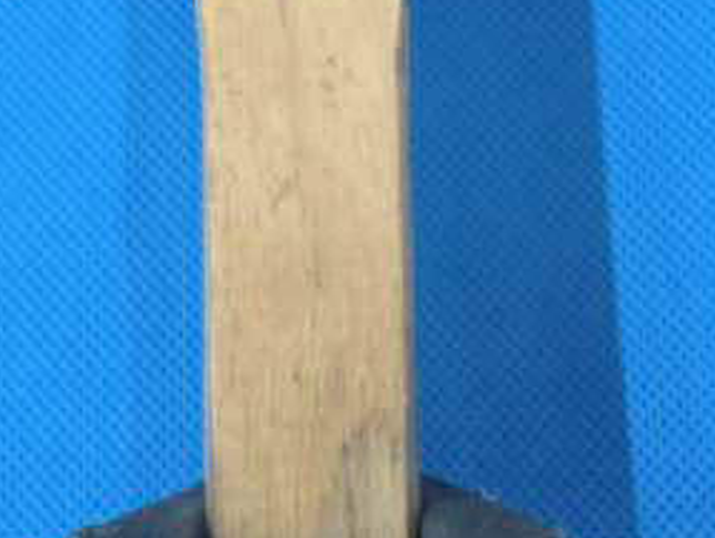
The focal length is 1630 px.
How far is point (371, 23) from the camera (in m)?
0.132
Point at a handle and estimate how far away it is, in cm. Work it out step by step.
Location: (306, 258)
Edge pixels: (206, 384), (411, 380)
Size in the image = √((411 - 206)² + (384 - 380)²) = 205 px
True size ≈ 1.7 cm
Depth = focal length × true size / size in the image = 1630 × 1.7 / 205 = 13.5 cm
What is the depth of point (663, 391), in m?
0.175
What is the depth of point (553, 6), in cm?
18.4
